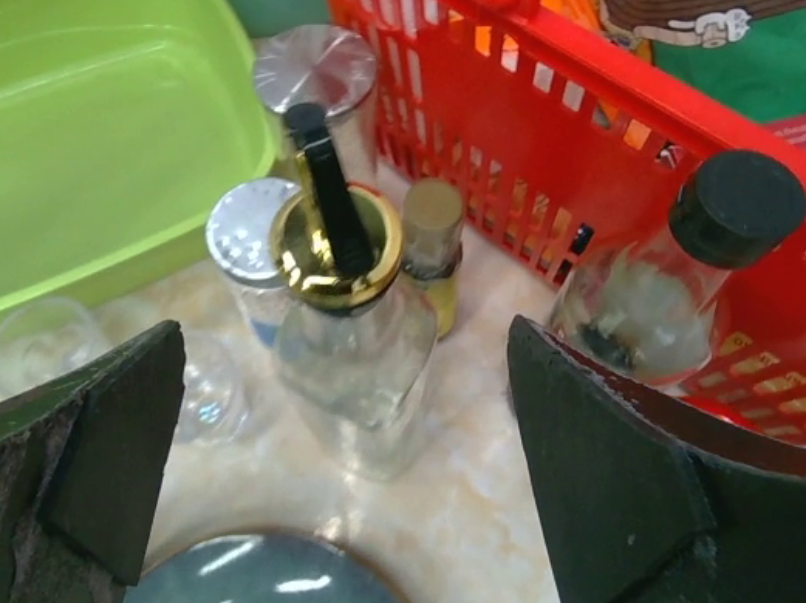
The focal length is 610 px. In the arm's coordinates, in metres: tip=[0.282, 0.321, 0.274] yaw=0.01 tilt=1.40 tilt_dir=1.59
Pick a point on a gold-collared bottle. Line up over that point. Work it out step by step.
Gold-collared bottle: pixel (341, 263)
Going straight down, the gripper lands at: (359, 424)
Offset right in the image ≈ -0.001 m
Offset up in the image ≈ 0.012 m
Image right, in the arm's axes = (cos(yaw), sin(yaw)) = (cos(0.01), sin(0.01)) = (1.000, 0.010)
Image up, in the arm's axes = (-sin(yaw), cos(yaw)) = (-0.010, 1.000)
Move = offset right × image right + offset up × image up = -0.001 × (1.000, 0.010) + 0.012 × (-0.010, 1.000) = (-0.001, 0.012) m
New position = tip + move = (0.282, 0.321) + (-0.001, 0.012) = (0.281, 0.333) m
Length of the move = √((-0.001)² + 0.012²) = 0.012 m
Lined up before moving (within 0.02 m)? 0.012 < 0.02, so yes
